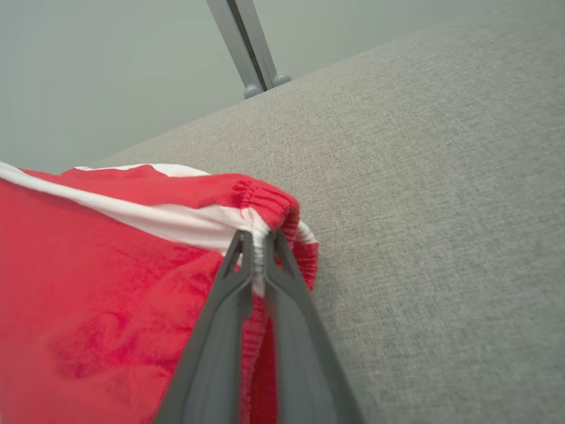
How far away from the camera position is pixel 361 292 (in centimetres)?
12.8

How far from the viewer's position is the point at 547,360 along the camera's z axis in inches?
3.83

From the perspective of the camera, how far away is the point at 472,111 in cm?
17.9

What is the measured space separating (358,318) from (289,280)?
0.189ft

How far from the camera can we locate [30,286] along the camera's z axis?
0.15 metres

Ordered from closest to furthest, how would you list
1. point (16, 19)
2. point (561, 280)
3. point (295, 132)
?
point (561, 280) → point (295, 132) → point (16, 19)

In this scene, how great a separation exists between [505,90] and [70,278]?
0.28m

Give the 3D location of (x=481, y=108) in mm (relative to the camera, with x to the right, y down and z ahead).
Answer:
(114, -60, 179)

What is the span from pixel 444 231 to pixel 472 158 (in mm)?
49

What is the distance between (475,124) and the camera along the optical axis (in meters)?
0.17

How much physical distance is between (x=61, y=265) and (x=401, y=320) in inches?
7.11

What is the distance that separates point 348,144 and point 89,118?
2.380ft

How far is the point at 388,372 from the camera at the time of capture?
10.7 cm

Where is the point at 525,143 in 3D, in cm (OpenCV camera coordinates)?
(11.9, -3.4, 15.3)

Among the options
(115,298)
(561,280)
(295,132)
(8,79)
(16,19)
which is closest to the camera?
(561,280)

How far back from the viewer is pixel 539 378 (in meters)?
0.10

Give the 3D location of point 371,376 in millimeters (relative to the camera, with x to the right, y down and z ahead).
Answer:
(32, 59, 108)

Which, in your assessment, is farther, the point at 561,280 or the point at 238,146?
the point at 238,146

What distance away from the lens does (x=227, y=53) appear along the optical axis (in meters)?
0.60

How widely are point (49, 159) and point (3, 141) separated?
0.12 m

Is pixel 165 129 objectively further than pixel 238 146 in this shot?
Yes

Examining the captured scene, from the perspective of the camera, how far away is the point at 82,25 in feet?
1.74

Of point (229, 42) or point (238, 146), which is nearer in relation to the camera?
point (238, 146)
